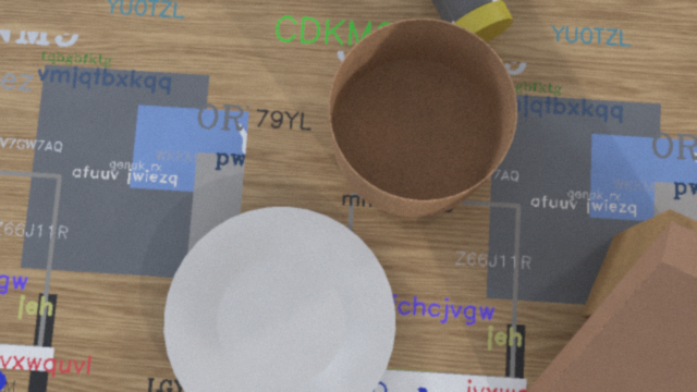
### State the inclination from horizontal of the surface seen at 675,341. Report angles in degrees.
63 degrees

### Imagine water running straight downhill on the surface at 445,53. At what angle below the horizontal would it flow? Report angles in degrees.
88 degrees

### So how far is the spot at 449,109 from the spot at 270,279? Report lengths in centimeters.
18.4 cm

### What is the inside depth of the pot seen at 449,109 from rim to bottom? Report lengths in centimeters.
8.1 cm

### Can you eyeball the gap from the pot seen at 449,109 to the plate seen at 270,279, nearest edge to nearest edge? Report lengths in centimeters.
2.5 cm

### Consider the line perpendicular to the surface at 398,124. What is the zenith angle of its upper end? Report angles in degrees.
0 degrees

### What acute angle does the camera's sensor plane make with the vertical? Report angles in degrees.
80 degrees

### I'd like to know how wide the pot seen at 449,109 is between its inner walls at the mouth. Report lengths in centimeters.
12.4 cm

